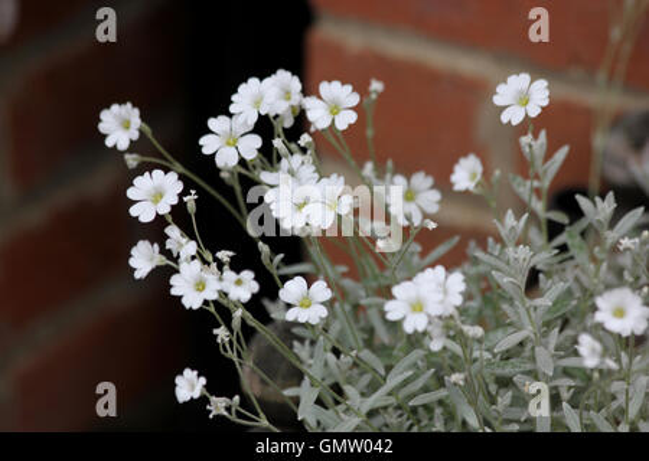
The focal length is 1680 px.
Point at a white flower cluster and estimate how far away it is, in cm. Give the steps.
Pixel: (426, 300)
Opposite edges: (393, 320), (463, 277)
Size in the image = √((463 − 393)² + (320 − 277)²) = 82 px
Physical size ≈ 2.7 cm
Depth = focal length × physical size ÷ size in the image = 1680 × 2.7 ÷ 82 = 55.3 cm
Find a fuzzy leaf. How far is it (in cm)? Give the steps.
Pixel: (429, 398)
Opposite edges: (408, 404), (447, 391)
Size in the image = √((447 − 408)² + (404 − 391)²) = 41 px
Physical size ≈ 1.5 cm
Depth = focal length × physical size ÷ size in the image = 1680 × 1.5 ÷ 41 = 61.5 cm
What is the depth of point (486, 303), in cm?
66.8
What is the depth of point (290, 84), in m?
0.619
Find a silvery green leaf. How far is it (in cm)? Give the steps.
Pixel: (462, 405)
Opposite edges: (446, 379), (476, 428)
Size in the image = √((476 − 446)² + (428 − 379)²) = 57 px
Physical size ≈ 2.0 cm
Depth = focal length × physical size ÷ size in the image = 1680 × 2.0 ÷ 57 = 58.9 cm
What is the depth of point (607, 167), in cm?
89.0
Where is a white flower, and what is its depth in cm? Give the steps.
Pixel: (230, 141)
Opposite edges: (202, 137), (260, 146)
Size in the image = √((260 − 202)² + (146 − 137)²) = 59 px
Physical size ≈ 2.1 cm
Depth = focal length × physical size ÷ size in the image = 1680 × 2.1 ÷ 59 = 59.8 cm
